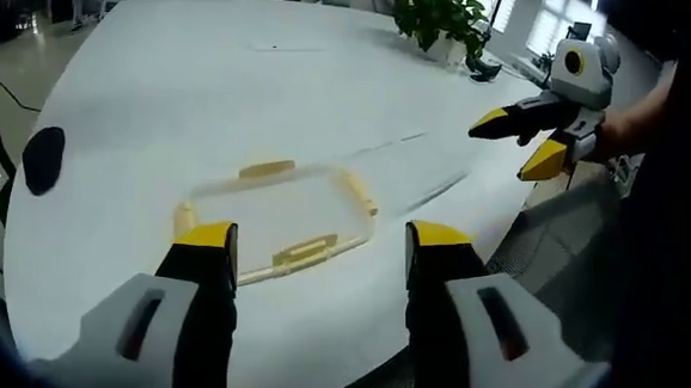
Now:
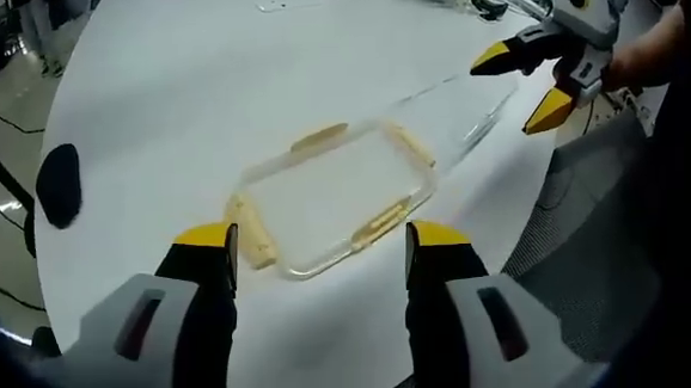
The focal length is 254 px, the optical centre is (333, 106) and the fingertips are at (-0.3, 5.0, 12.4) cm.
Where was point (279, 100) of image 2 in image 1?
[243, 132]
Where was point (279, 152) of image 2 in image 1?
[229, 175]
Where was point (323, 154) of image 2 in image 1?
[268, 186]
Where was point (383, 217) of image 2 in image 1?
[303, 248]
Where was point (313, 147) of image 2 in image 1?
[260, 178]
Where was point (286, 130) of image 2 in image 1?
[243, 159]
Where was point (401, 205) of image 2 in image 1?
[325, 241]
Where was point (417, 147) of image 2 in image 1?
[361, 195]
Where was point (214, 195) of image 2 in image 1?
[166, 199]
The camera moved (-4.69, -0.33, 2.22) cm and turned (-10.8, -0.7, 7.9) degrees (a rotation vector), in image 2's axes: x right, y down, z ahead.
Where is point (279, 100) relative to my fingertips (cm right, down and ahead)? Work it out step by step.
Match in image 1: (243, 132)
Lens distortion: too large to triangulate
Depth ≈ 29.9 cm
Right of the camera = (x − centre x) × depth / focal length = (279 − 333) × 29.9 / 254 = -6.4 cm
Down from the camera = (y − centre y) × depth / focal length = (100 − 106) × 29.9 / 254 = -0.7 cm
From the fingertips = (right, down, depth) − fingertips = (-6.4, -0.7, 29.9) − (-0.3, 5.0, 12.4) = (-6.1, -5.7, 17.5) cm
Between the fingers? no
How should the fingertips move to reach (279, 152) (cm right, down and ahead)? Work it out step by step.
Match in image 1: (229, 175)
Lens distortion: too large to triangulate
Depth ≈ 24.5 cm
Right of the camera ≈ -5.4 cm
Down from the camera ≈ 4.5 cm
From the fingertips = (right, down, depth) − fingertips = (-5.4, 4.5, 24.5) − (-0.3, 5.0, 12.4) = (-5.1, -0.5, 12.1) cm
Between the fingers? no
